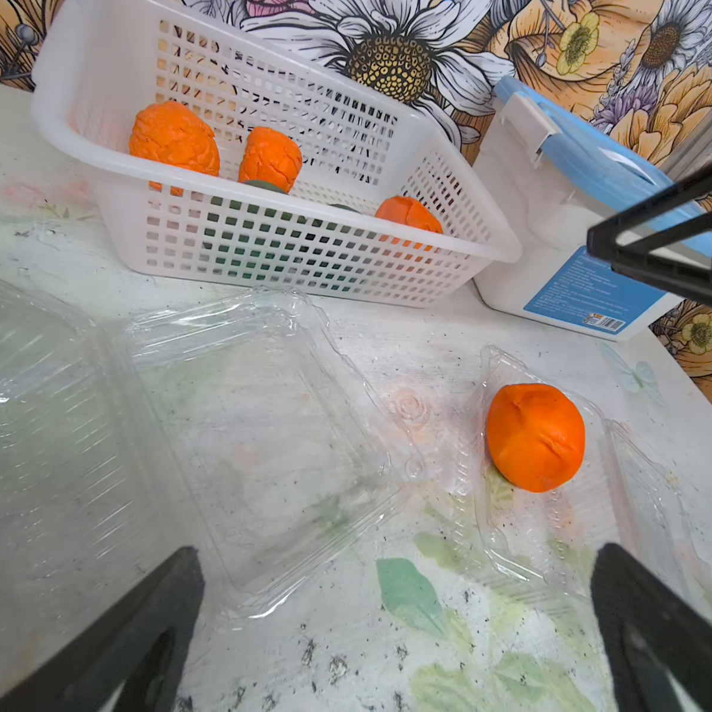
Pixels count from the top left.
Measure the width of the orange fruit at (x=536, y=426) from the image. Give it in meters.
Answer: 0.073 metres
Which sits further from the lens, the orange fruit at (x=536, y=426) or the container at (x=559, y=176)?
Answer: the container
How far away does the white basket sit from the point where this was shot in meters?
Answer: 0.334 metres
